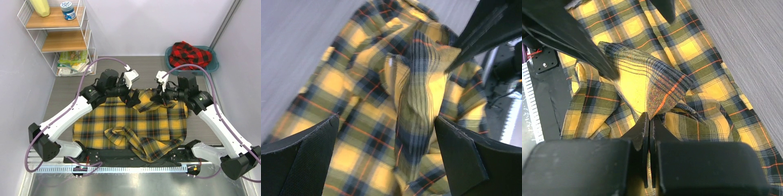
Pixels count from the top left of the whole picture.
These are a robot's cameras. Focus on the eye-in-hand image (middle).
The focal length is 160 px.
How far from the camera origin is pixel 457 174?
103 mm

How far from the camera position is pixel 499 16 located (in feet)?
0.356

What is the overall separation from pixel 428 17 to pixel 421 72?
388mm

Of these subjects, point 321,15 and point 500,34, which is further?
point 321,15

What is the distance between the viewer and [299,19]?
16.43 inches

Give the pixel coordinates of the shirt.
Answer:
[370,118]

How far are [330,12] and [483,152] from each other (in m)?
0.489

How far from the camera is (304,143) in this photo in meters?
0.088

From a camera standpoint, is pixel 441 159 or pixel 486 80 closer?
pixel 441 159

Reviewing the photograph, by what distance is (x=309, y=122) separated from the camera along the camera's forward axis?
357 mm

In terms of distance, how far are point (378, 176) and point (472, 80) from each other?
1.095 feet

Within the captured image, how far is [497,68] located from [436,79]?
15.79 inches

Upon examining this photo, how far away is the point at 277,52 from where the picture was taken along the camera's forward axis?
15.48 inches

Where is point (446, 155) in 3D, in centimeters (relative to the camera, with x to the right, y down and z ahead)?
(4.2, 4.4, 12.3)

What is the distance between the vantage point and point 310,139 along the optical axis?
3.73 inches

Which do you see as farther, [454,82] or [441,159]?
[454,82]

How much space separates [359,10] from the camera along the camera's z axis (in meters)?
0.423

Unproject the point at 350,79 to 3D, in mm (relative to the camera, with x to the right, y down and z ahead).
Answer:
(-97, -46, 379)
